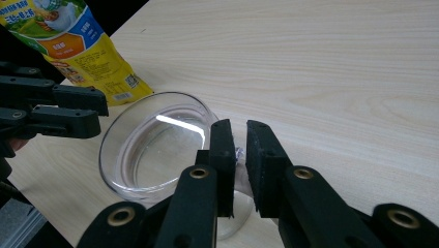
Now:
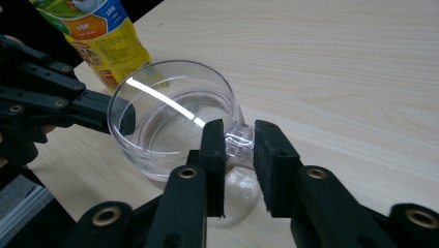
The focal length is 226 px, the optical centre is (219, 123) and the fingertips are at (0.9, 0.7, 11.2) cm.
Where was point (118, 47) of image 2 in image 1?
[98, 62]
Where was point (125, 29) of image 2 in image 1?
[103, 44]
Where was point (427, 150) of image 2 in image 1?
[415, 143]
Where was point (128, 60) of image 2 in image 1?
[111, 75]
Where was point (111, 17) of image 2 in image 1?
[87, 33]
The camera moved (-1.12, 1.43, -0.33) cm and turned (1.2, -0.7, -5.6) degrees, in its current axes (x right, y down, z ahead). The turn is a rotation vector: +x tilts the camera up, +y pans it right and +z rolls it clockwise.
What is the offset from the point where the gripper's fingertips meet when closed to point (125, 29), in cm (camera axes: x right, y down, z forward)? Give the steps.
In image 1: (103, 44)
Lens distortion: small
With the camera's turn undone = (103, 44) rotated by (-1.2, 0.7, 5.6) degrees = (115, 39)
Shift in x = 115 - 125 = -10 px
Pixels from centre = 115 - 219 = -104 px
Depth = (focal length * move right - pixels from centre * move ahead) / shift = (226 * (-1.12) - (-104) * (-0.33)) / (-10) = (-253.12 - 34.32) / (-10) = -287.44 / (-10) = 28.7 cm
Right of the camera: about -12.0 cm
Down from the camera: about -12.1 cm
Offset = (right, down, depth) - fingertips = (-12.0, -12.1, 28.7) - (0.9, 0.7, 11.2) = (-12.9, -12.8, 17.5) cm
Between the fingers? no
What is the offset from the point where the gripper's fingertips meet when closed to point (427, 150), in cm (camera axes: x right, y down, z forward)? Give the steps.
In image 1: (415, 143)
Lens distortion: small
With the camera's turn undone = (415, 143) rotated by (-1.2, 0.7, 5.6) degrees = (417, 167)
Shift in y = 167 - 150 = 17 px
Pixels from centre = 167 - 123 = 44 px
Depth = (focal length * move down - pixels from centre * move ahead) / shift = (226 * 1.43 - 44 * (-0.33)) / 17 = (323.18 - (-14.52)) / 17 = 337.7 / 17 = 19.9 cm
Right of the camera: about 18.5 cm
Down from the camera: about 2.4 cm
Offset = (right, down, depth) - fingertips = (18.5, 2.4, 19.9) - (0.9, 0.7, 11.2) = (17.6, 1.7, 8.7) cm
Between the fingers? no
